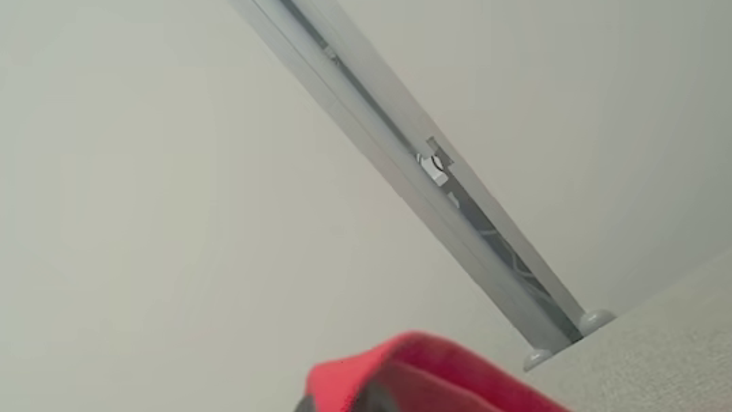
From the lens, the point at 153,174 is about 727 mm away.
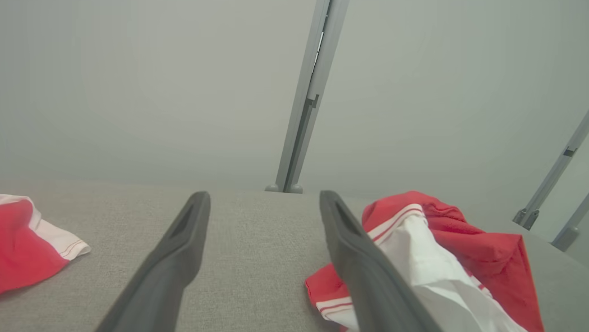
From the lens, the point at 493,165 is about 942 mm away.
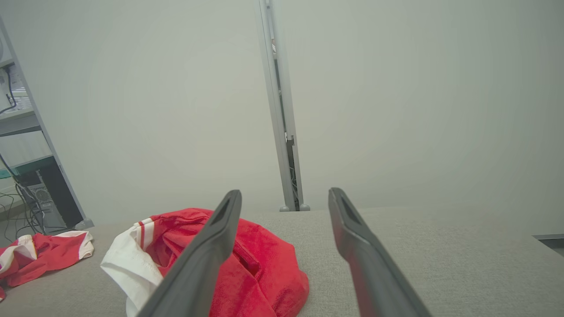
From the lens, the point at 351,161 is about 699 mm away.
